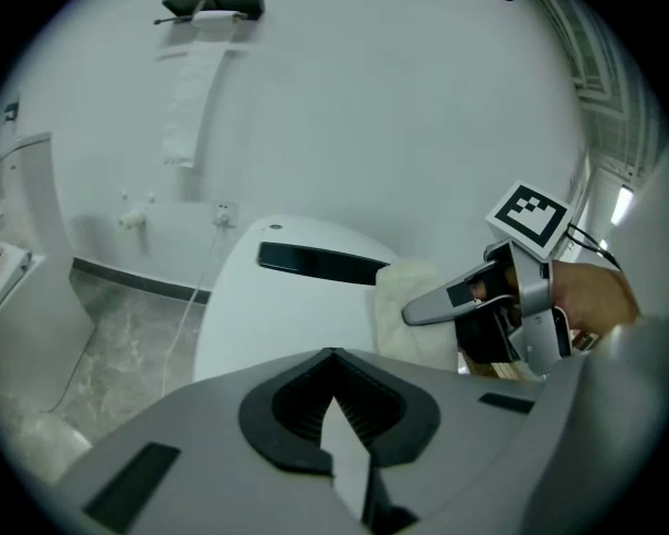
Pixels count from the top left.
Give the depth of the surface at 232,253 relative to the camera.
~219 millimetres
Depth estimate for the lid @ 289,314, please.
~187 millimetres
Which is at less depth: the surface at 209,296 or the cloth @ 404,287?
The cloth @ 404,287
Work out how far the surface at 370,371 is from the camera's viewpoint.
~73 millimetres
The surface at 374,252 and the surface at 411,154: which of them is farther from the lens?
The surface at 411,154
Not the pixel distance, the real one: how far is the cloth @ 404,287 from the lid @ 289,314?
~136 millimetres
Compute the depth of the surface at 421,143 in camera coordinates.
~424 millimetres
